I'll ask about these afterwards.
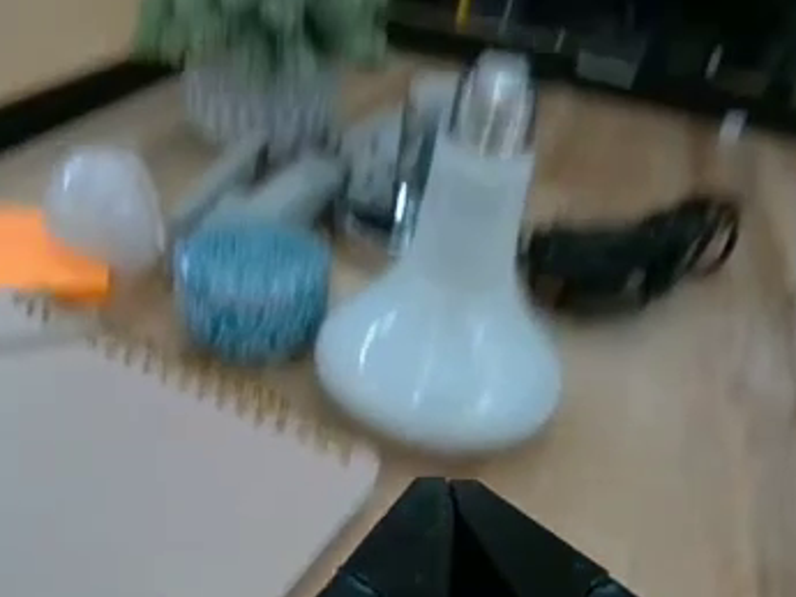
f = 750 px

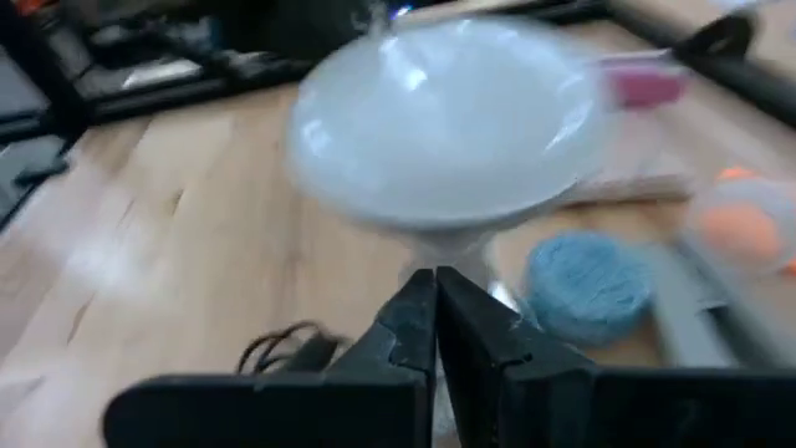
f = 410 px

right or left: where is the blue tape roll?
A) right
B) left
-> A
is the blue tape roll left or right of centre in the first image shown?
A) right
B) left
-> B
